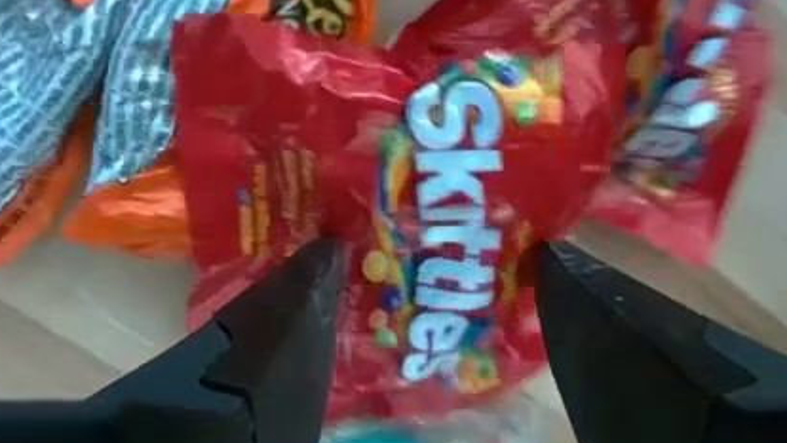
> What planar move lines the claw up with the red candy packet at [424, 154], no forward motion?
Move 0.2 in left and 1.0 in up to align with the red candy packet at [424, 154].
